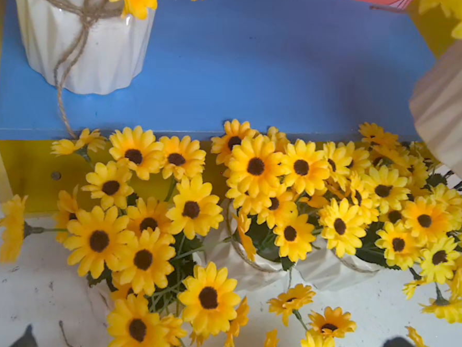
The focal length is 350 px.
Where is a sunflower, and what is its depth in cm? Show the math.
Location: (100, 238)
Edges: (68, 249), (133, 233)
Size in pixels = sqrt((133 - 68)^2 + (249 - 233)^2) = 67 px
True size ≈ 3.6 cm
Distance from the camera = focal length * true size / size in pixels = 350 * 3.6 / 67 = 18.8 cm
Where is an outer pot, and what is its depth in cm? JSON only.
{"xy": [110, 63], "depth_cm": 23.6}
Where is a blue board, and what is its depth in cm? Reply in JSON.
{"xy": [307, 63], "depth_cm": 35.6}
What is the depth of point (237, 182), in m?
0.236
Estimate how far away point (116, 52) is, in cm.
23.2
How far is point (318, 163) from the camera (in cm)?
24.7
